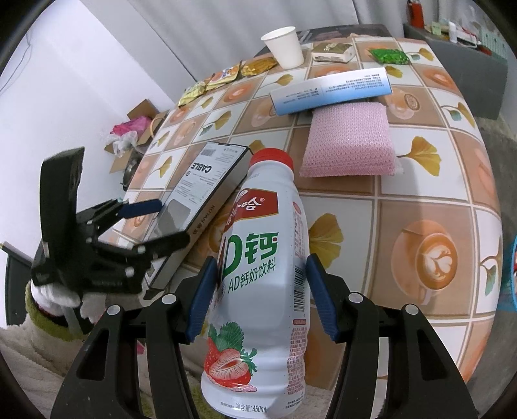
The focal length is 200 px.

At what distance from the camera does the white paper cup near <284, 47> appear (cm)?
28.2cm
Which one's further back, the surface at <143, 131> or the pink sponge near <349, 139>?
the surface at <143, 131>
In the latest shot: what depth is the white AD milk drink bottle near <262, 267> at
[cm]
9.8cm
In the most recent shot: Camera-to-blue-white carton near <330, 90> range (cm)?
16.6cm
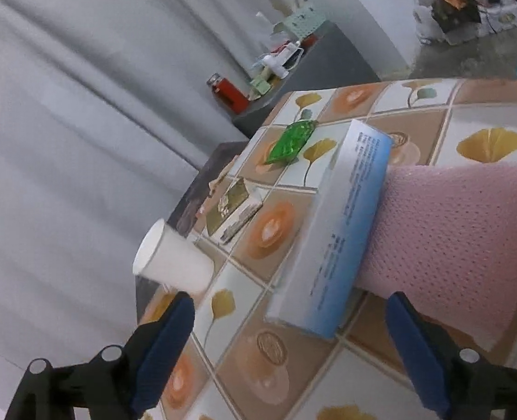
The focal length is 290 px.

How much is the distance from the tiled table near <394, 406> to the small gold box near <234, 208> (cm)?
26.4cm
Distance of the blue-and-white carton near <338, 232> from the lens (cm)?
13.0cm
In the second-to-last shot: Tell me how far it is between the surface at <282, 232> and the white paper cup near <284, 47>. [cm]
37.1cm
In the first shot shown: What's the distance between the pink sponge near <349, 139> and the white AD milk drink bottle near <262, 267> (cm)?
12.8cm
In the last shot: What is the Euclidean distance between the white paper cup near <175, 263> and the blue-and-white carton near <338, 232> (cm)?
23.1cm
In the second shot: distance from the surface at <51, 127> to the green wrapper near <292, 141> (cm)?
95.3cm
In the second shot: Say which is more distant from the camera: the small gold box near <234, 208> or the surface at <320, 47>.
the surface at <320, 47>
